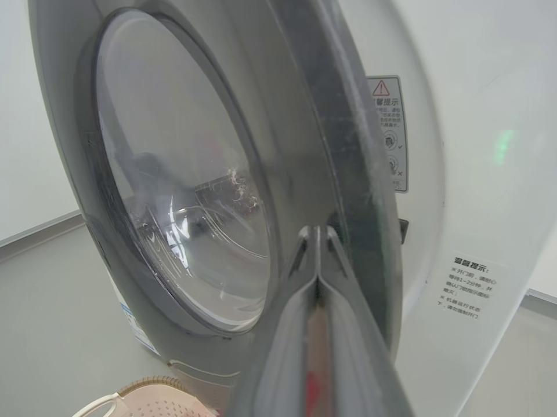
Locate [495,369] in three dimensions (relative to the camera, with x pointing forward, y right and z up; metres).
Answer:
(0.587, 0.483, -0.362)

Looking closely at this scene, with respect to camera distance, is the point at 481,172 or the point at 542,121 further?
the point at 481,172

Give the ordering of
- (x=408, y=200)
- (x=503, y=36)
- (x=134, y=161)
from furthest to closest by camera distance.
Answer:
(x=134, y=161), (x=408, y=200), (x=503, y=36)

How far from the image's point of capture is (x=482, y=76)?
129 millimetres

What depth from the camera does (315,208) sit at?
111 millimetres

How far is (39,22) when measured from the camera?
9.75 inches

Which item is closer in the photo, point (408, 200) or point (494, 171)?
point (494, 171)

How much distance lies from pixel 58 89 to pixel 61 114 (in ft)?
0.092

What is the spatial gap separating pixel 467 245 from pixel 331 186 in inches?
4.74

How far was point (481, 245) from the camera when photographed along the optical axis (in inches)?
6.27

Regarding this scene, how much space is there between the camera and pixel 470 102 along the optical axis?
0.136 metres

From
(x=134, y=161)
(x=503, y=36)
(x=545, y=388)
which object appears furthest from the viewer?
(x=545, y=388)

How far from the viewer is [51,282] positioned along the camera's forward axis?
80.5cm

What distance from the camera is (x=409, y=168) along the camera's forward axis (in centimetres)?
18.0

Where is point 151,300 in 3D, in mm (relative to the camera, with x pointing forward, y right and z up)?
(362, -154, -112)

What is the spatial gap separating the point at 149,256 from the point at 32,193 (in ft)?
2.728

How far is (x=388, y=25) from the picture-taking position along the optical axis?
0.478ft

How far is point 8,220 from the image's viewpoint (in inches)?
35.31

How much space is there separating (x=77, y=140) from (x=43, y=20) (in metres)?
0.114

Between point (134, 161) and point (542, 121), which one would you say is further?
point (134, 161)

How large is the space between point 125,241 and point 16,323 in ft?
1.887

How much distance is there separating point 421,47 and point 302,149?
0.314 feet

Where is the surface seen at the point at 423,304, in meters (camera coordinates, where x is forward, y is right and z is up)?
(0.198, 0.104, -0.069)
